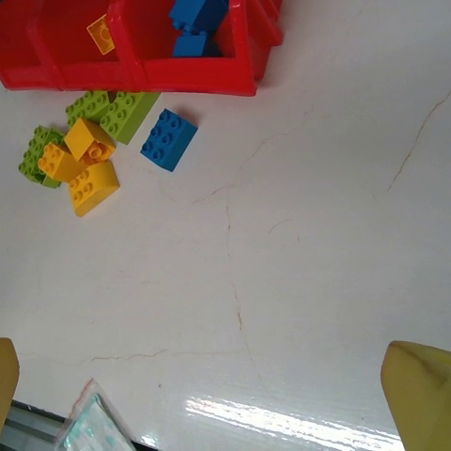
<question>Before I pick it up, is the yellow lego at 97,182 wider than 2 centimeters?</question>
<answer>yes</answer>
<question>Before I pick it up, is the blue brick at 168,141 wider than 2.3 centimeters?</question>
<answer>yes</answer>
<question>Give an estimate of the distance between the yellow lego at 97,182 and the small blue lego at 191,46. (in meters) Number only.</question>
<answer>0.159</answer>
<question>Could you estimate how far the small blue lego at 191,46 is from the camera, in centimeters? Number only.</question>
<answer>31.4</answer>
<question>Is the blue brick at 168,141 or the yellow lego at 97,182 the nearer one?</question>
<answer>blue brick</answer>
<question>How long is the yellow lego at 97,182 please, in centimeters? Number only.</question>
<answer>5.6</answer>
